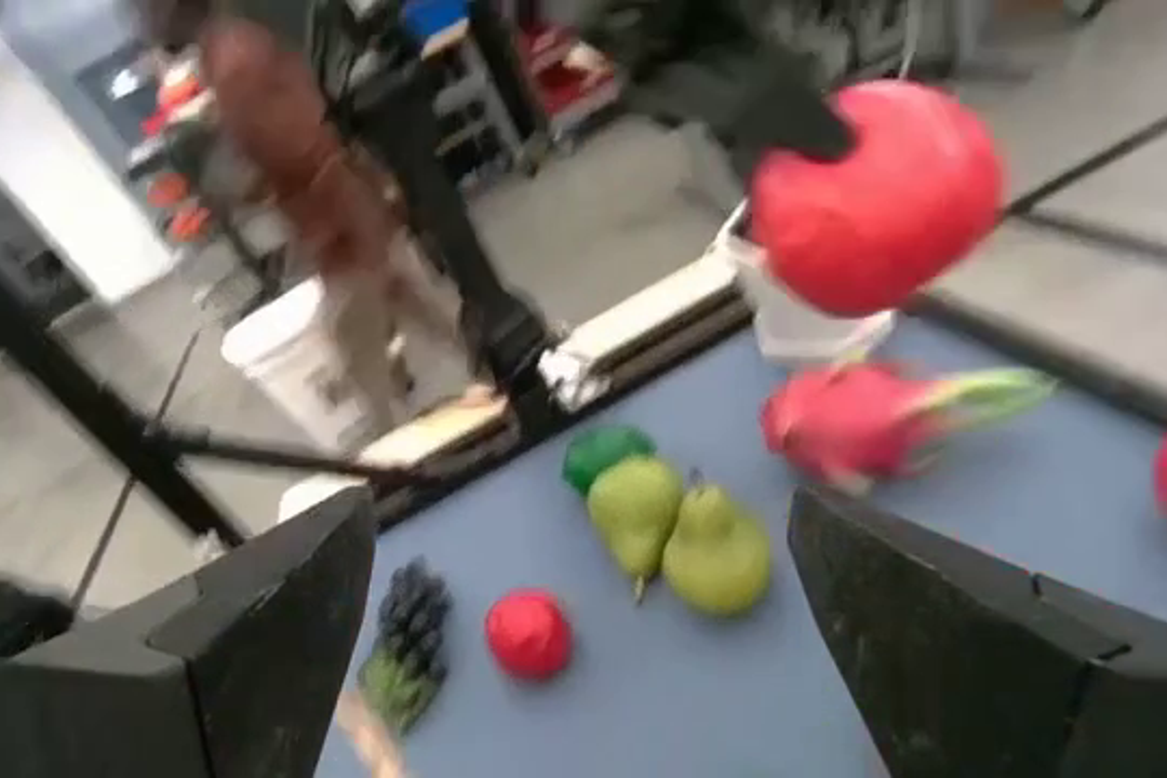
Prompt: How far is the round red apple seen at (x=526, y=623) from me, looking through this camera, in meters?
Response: 0.519 meters

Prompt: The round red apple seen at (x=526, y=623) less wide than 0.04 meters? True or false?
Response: false

